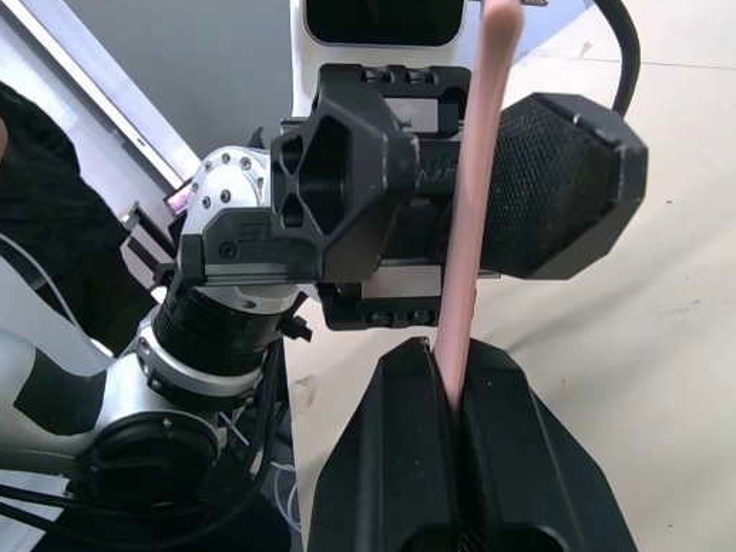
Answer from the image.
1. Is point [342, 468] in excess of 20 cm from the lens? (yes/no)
no
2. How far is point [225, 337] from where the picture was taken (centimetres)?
About 26.7 cm.
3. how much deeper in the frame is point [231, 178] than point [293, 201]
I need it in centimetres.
Close to 12.1 cm.
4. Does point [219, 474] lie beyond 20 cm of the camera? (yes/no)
yes
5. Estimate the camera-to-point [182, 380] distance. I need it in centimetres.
Looks like 27.4 cm.
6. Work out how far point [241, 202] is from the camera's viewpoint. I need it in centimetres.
22.9 cm from the camera.
